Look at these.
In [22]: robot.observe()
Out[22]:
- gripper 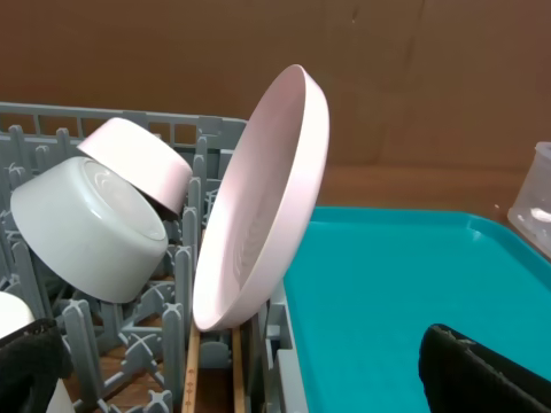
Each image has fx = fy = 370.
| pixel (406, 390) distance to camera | 10.9 in. |
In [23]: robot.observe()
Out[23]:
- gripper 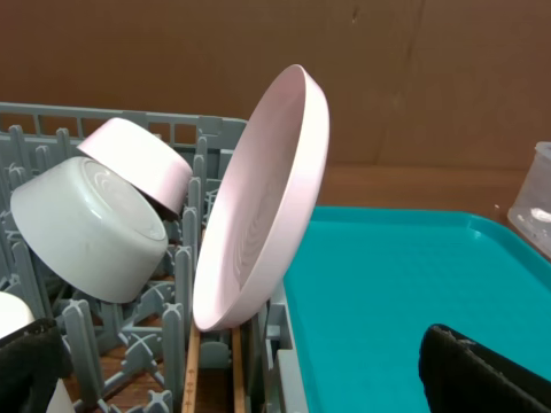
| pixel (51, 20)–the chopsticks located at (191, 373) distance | 19.6 in. |
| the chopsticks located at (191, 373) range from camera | 8.3 in. |
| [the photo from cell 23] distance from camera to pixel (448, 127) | 25.9 in. |
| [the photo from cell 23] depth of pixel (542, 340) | 13.5 in. |
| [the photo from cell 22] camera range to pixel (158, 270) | 13.2 in. |
